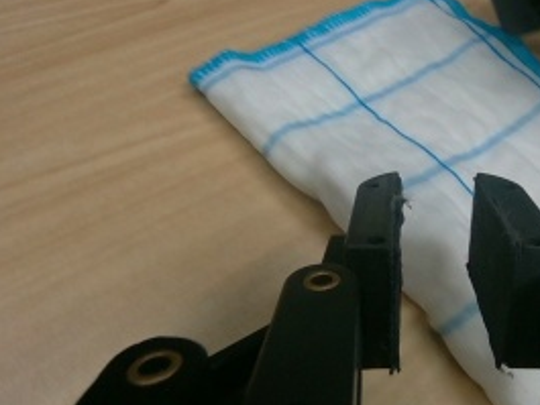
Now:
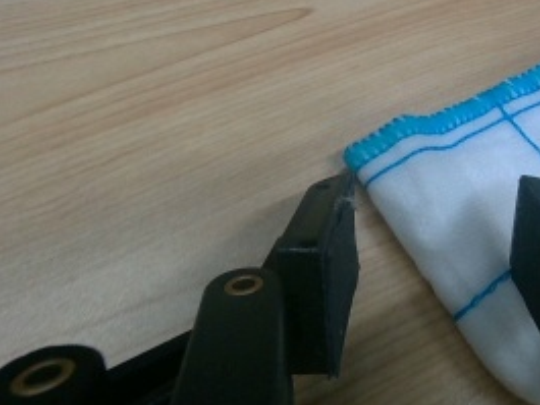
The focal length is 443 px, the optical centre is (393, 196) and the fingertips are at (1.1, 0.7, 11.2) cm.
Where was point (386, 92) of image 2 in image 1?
[223, 45]
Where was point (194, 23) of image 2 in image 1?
[78, 12]
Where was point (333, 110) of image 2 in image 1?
[184, 58]
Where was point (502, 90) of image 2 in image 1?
[302, 35]
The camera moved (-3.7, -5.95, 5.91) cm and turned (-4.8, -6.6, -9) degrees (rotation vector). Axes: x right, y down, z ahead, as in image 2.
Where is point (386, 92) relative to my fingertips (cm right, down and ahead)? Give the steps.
In image 1: (223, 45)
Lens distortion: small
Corrected for the turn = (223, 45) rotated by (4.8, 6.6, 9) degrees = (303, -13)
Parallax in y = -13 - 92 = -105 px
Pixels from centre = -13 - 196 = -209 px
Depth = (focal length × move down - pixels from centre × move ahead) / parallax = (443 × (-5.95) - (-209) × 5.91) / (-105) = (-2635.85 - (-1235.19)) / (-105) = -1400.66 / (-105) = 13.3 cm
Right of the camera = (x - centre x) × depth / focal length = (386 - 393) × 13.3 / 443 = -0.2 cm
Down from the camera = (y - centre y) × depth / focal length = (92 - 196) × 13.3 / 443 = -3.1 cm
From the fingertips = (right, down, depth) - fingertips = (-0.2, -3.1, 13.3) - (1.1, 0.7, 11.2) = (-1.3, -3.8, 2.1) cm
Would the fingertips close on that exact spot? no
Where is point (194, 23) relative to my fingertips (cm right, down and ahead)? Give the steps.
In image 1: (78, 12)
Lens distortion: small
Corrected for the turn = (78, 12) rotated by (4.8, 6.6, 9) degrees = (172, -61)
Parallax in y = -61 - 23 = -84 px
Pixels from centre = -61 - 196 = -257 px
Depth = (focal length × move down - pixels from centre × move ahead) / parallax = (443 × (-5.95) - (-257) × 5.91) / (-84) = (-2635.85 - (-1518.87)) / (-84) = -1116.98 / (-84) = 13.3 cm
Right of the camera = (x - centre x) × depth / focal length = (194 - 393) × 13.3 / 443 = -6.0 cm
Down from the camera = (y - centre y) × depth / focal length = (23 - 196) × 13.3 / 443 = -5.2 cm
From the fingertips = (right, down, depth) - fingertips = (-6.0, -5.2, 13.3) - (1.1, 0.7, 11.2) = (-7.1, -5.9, 2.1) cm
Would the fingertips close on that exact spot? no
